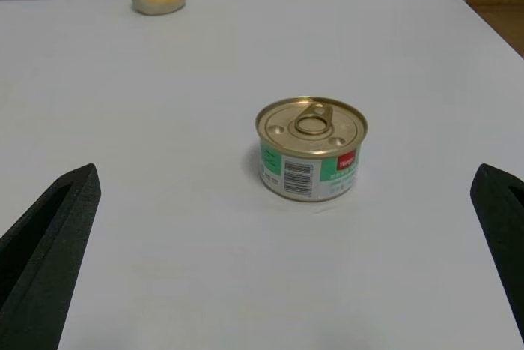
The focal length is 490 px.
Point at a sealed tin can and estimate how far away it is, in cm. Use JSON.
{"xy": [311, 147], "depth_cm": 29.6}
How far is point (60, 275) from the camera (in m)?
0.10
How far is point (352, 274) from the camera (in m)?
0.28
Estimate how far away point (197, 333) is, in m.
0.25
